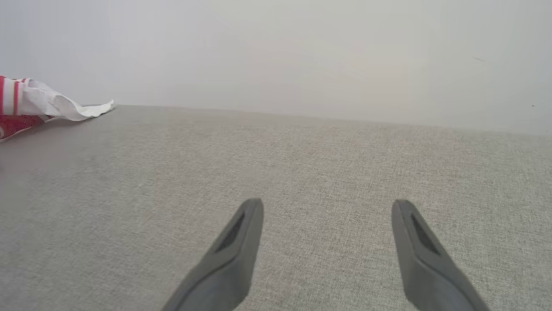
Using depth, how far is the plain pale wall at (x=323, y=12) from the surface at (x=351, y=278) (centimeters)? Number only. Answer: 40.8
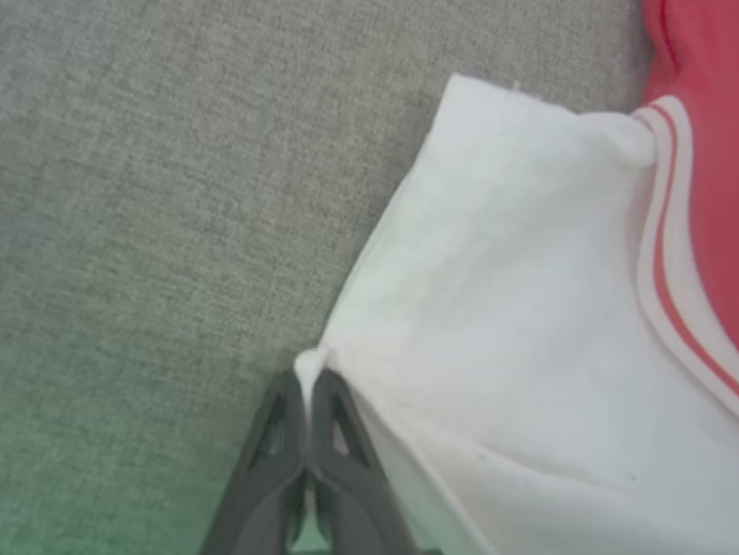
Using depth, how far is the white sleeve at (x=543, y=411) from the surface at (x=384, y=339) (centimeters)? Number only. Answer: 4.0
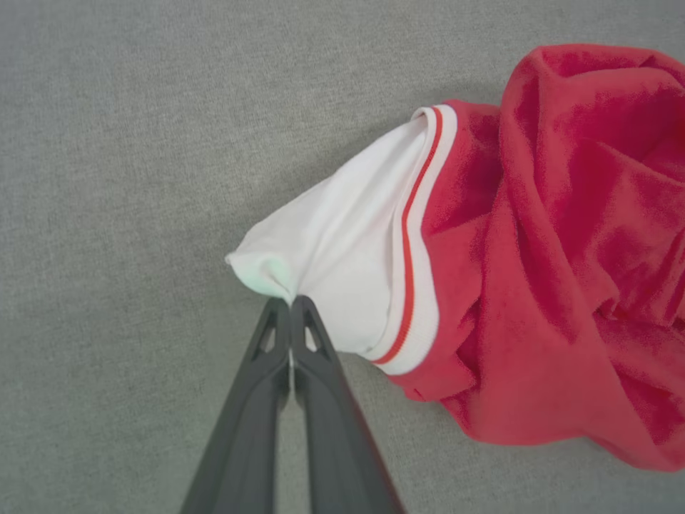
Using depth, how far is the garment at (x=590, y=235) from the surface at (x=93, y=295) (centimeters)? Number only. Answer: 24.4
